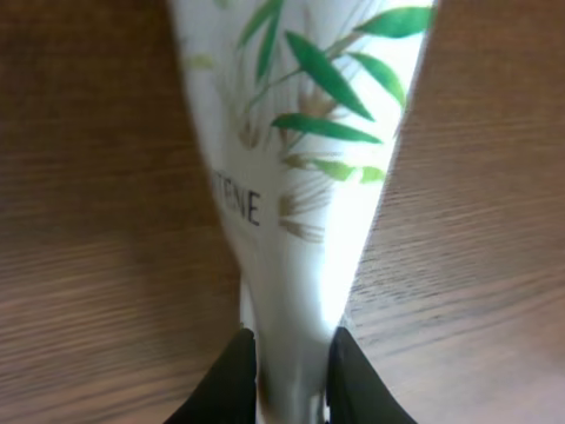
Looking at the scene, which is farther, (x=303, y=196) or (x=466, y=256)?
(x=466, y=256)

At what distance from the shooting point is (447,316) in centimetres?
18.1

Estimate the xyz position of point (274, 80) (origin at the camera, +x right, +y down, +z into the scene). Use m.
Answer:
(-0.002, -0.032, 0.092)

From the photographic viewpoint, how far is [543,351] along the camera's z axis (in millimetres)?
231

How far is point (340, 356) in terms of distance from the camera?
0.075 meters

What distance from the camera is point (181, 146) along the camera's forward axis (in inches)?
4.24

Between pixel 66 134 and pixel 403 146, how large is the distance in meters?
0.107

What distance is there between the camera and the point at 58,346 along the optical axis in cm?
11.2

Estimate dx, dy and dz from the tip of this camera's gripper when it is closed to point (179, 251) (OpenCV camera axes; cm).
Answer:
(-3.2, -2.2, 2.2)

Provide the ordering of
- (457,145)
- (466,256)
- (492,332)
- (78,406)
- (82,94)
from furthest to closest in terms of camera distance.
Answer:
(492,332) > (466,256) > (457,145) > (78,406) > (82,94)

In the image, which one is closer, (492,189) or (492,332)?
(492,189)

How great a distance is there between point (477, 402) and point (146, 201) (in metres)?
0.218

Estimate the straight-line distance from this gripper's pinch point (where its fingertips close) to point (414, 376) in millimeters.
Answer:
121

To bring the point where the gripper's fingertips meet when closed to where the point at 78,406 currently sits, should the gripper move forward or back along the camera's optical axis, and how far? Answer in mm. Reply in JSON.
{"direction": "forward", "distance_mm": 26}

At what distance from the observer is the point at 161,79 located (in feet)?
0.329

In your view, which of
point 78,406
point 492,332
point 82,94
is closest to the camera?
point 82,94

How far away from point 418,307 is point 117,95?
0.146 m

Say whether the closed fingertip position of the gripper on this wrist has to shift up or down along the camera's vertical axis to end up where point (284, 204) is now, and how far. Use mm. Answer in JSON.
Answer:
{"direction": "up", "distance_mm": 36}

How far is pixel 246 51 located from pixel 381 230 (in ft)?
0.281

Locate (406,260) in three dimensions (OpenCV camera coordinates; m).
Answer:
(0.052, 0.020, 0.158)

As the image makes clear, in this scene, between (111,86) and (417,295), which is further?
(417,295)

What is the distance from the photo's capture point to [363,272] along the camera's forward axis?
15.1cm

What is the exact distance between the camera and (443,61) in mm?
134

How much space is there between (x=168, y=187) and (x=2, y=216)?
0.135ft

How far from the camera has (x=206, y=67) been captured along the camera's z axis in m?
0.097

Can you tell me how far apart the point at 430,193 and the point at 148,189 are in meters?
0.106

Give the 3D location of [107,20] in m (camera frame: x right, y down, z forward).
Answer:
(-0.042, -0.046, 0.091)
